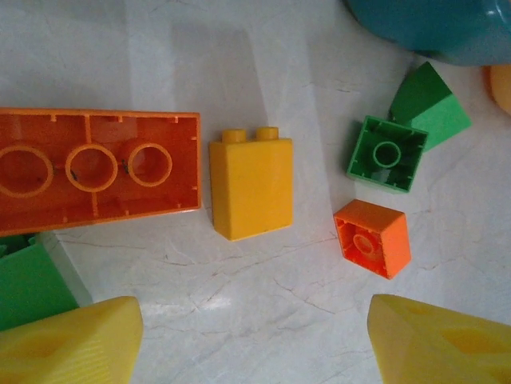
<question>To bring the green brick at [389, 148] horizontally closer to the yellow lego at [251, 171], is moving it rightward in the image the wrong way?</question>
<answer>yes</answer>
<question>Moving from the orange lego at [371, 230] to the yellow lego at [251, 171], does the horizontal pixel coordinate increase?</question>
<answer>no</answer>
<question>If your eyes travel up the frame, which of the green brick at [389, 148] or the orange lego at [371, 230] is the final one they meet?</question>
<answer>the green brick</answer>
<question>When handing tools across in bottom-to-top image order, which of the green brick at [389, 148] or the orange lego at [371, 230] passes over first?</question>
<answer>the orange lego</answer>
